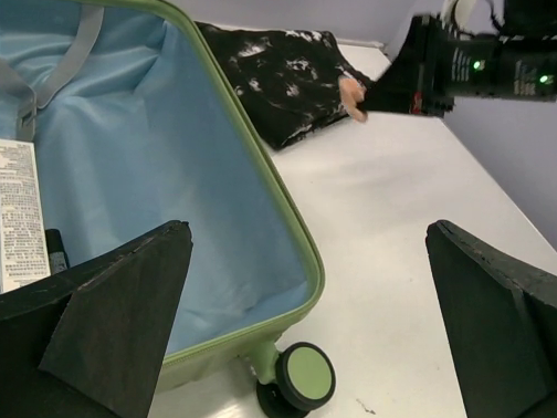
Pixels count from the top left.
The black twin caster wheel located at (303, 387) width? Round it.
3 in or so.
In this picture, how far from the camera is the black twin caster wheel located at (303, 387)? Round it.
The camera is 14 in from the black twin caster wheel located at (303, 387).
